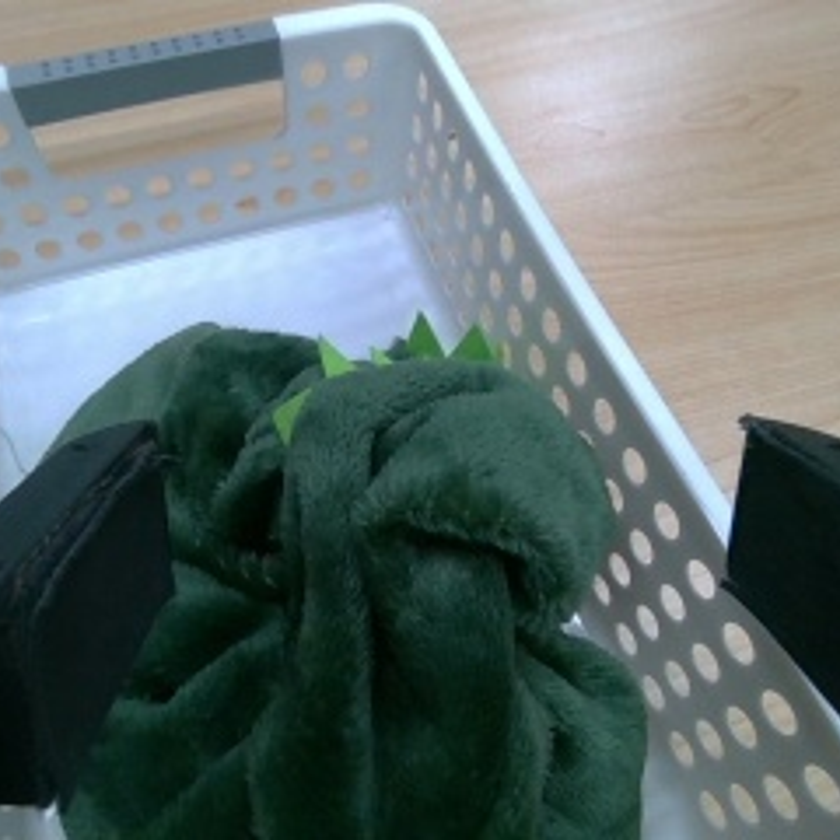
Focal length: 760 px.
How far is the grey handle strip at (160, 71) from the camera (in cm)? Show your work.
True size ≈ 7.7 cm
Endpoints: (15, 98), (276, 50)
Apparent size = √((276 - 15)² + (98 - 50)²) = 265 px
Depth = focal length × true size / apparent size = 760 × 7.7 / 265 = 22.1 cm
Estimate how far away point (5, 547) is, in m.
0.068
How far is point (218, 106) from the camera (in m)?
0.245
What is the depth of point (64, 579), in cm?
7.1
